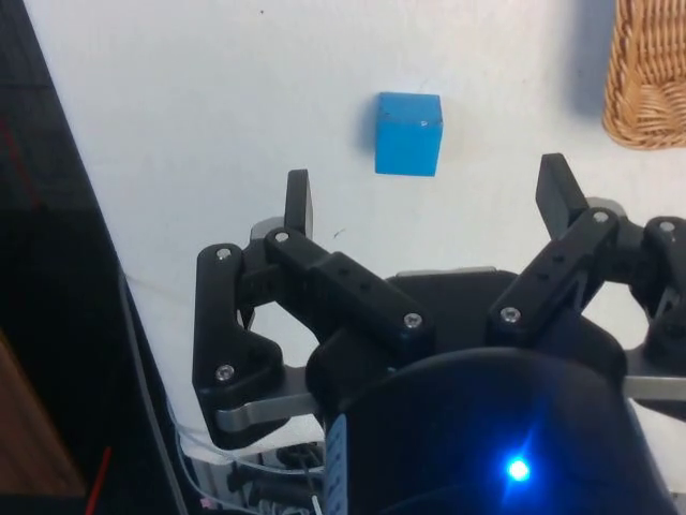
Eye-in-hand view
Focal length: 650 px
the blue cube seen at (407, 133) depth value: 51.0 centimetres
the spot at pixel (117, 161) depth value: 60.3 centimetres
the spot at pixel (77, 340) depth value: 136.9 centimetres
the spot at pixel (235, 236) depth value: 65.7 centimetres
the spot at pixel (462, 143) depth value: 57.1 centimetres
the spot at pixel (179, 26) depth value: 51.4 centimetres
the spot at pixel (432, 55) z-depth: 52.0 centimetres
